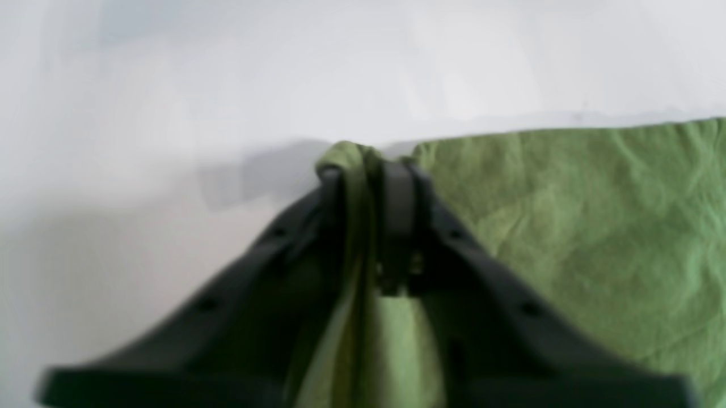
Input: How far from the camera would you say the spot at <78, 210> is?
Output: 11.1 centimeters.
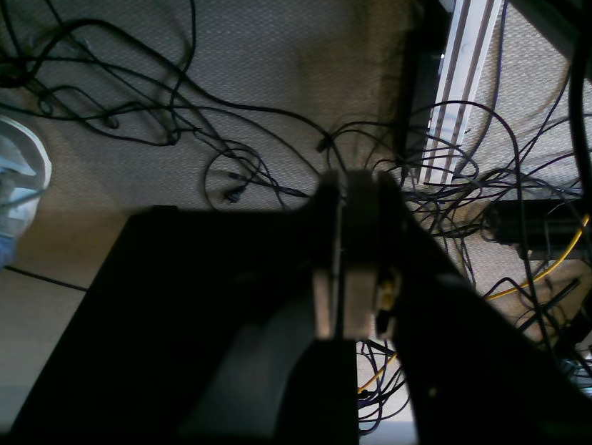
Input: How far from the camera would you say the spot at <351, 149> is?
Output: 70.0 centimeters.
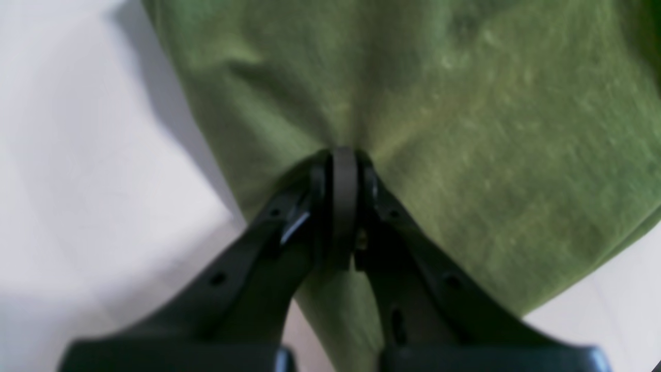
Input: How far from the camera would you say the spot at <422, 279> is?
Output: 6.4 centimeters.
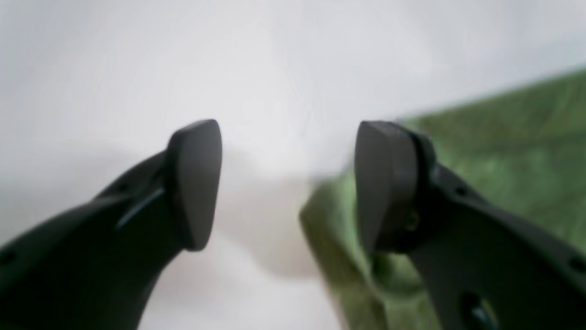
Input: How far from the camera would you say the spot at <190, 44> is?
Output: 19.4 centimeters.
